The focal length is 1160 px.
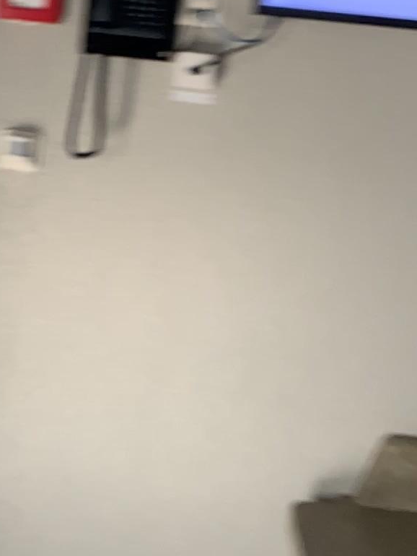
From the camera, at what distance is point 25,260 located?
2.51 meters

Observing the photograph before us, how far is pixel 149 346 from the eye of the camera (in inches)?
101

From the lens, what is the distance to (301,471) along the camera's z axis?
103 inches

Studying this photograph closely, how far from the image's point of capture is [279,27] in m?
2.42

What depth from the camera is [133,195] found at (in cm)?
249

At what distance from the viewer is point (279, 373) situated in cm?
258

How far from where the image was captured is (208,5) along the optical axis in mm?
2403

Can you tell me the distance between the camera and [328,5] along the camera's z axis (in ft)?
7.71

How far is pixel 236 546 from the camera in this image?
8.74 feet
